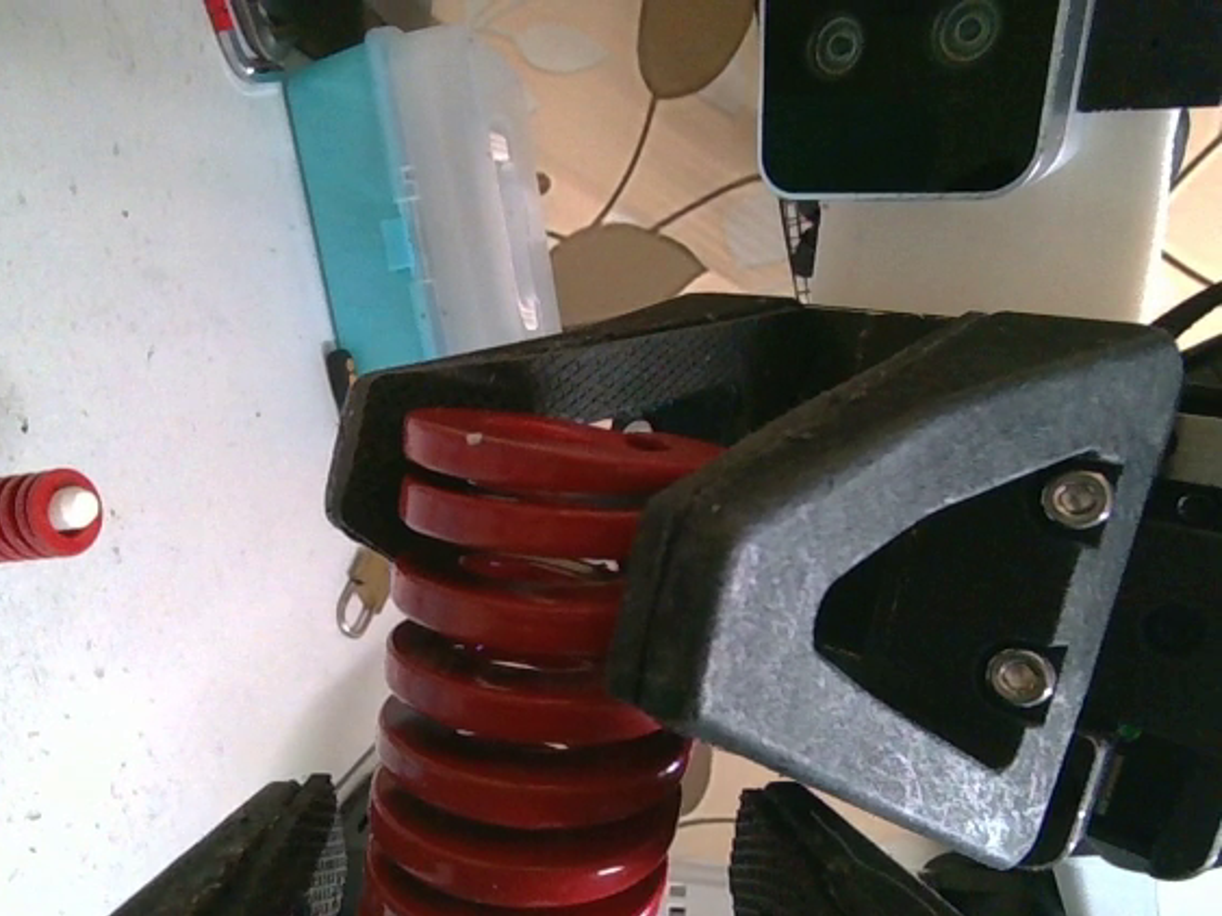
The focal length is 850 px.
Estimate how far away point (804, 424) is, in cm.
6.4
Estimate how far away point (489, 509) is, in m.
0.068
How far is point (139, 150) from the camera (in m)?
0.426
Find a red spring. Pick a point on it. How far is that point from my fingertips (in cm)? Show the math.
Where the fingertips would meet: at (547, 828), depth ≈ 9.5 cm
Red spring: at (22, 515), depth ≈ 27.4 cm
Forward = object depth − fingertip depth = 27.4 − 9.5 = 17.9 cm
Right of the fingertips ≈ -17.0 cm
Down from the fingertips ≈ -3.9 cm
Total distance = √(forward² + right² + down²) = √(17.9² + (-17.0)² + (-3.9)²) = 25.0 cm
